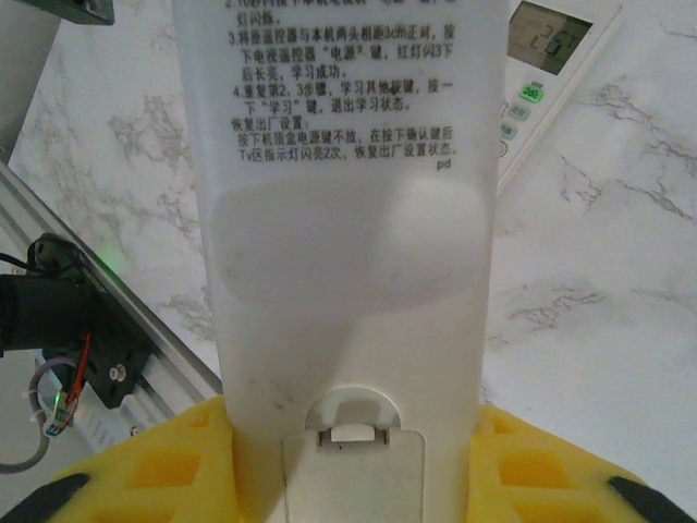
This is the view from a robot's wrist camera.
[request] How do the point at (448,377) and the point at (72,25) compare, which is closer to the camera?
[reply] point at (448,377)
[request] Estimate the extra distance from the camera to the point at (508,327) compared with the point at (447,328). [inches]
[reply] 5.9
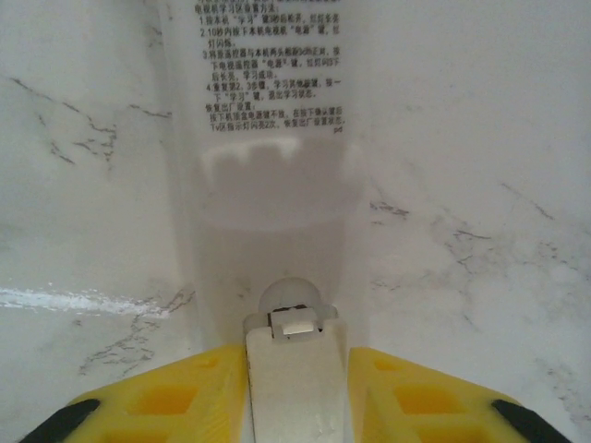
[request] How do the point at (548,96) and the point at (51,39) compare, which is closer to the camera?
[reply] point at (51,39)
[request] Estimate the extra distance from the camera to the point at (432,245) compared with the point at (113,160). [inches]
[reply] 0.9
